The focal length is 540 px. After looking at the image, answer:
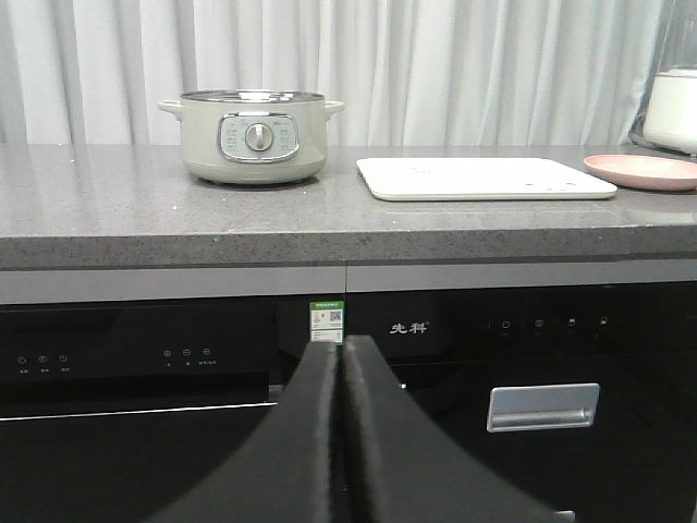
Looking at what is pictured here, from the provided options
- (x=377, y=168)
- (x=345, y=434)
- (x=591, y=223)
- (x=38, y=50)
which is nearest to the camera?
(x=345, y=434)

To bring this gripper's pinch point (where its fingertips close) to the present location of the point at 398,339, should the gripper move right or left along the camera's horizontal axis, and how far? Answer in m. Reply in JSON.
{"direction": "right", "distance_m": 0.083}

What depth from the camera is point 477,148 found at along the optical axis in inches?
48.93

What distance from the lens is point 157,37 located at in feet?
3.759

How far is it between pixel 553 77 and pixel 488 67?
6.25 inches

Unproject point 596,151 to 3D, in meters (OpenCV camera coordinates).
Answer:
(0.589, -0.196, 1.229)

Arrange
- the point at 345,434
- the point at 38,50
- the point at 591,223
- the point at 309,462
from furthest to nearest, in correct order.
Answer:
the point at 38,50
the point at 591,223
the point at 345,434
the point at 309,462

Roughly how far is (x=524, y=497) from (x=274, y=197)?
2.440 feet

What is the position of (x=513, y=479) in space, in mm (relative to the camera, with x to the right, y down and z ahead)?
(270, 369, 829)

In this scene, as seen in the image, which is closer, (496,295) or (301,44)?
(496,295)

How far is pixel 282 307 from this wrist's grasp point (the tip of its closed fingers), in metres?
0.581

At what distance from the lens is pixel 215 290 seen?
26.52 inches

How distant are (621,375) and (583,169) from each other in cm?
40.5

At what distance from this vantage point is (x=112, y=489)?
744mm

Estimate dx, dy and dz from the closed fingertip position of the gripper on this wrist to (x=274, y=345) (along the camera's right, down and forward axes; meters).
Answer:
(-0.081, 0.112, 0.590)

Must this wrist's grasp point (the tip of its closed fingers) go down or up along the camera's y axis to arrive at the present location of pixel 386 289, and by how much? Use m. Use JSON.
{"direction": "down", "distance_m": 0.036}

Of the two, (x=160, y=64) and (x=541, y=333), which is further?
(x=160, y=64)

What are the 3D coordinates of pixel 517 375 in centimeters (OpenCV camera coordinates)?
(25.7, 19.4, 76.7)

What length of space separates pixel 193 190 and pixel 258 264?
8.96 inches

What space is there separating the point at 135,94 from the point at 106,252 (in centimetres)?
68.1

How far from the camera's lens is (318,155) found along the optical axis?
0.873 meters

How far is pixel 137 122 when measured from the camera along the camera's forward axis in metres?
1.217

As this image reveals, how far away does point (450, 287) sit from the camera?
2.330 ft

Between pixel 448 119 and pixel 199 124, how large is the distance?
2.199 feet

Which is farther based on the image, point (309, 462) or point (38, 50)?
point (38, 50)

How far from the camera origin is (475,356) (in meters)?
0.750

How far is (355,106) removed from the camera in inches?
49.08
